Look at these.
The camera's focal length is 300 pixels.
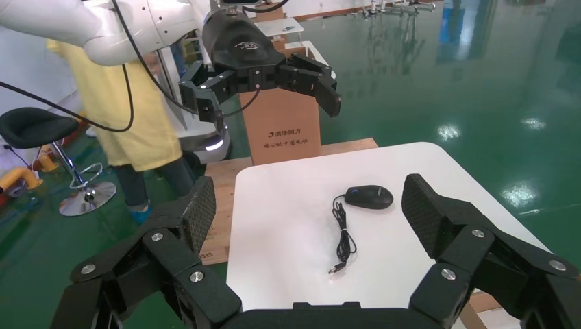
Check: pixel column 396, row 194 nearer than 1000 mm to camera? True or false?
True
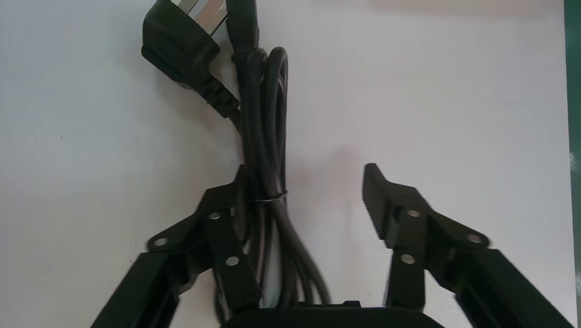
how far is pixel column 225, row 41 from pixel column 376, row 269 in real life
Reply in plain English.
My estimate is 173 mm.
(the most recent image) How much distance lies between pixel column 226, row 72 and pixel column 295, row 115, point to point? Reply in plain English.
Roughly 48 mm.
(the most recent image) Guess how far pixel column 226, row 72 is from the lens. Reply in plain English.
Around 175 mm.
